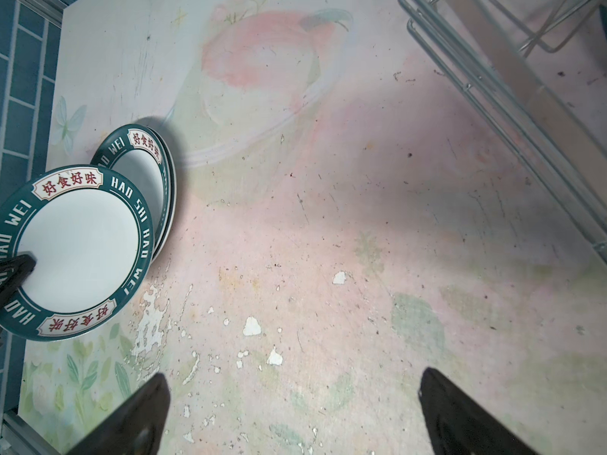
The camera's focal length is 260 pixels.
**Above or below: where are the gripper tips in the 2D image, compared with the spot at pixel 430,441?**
Above

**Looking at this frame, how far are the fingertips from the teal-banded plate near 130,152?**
35.9 cm

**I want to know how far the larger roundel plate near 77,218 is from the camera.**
29.0 cm

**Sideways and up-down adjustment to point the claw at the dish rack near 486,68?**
Right by 14.0 cm / up by 10.7 cm

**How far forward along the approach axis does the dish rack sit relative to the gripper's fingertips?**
14.8 cm

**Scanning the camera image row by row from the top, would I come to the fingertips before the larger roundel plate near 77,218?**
No

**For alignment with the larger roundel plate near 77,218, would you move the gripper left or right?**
Left

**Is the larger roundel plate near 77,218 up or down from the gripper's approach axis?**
Down

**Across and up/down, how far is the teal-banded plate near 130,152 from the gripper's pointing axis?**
Left by 20.9 cm / up by 3.0 cm

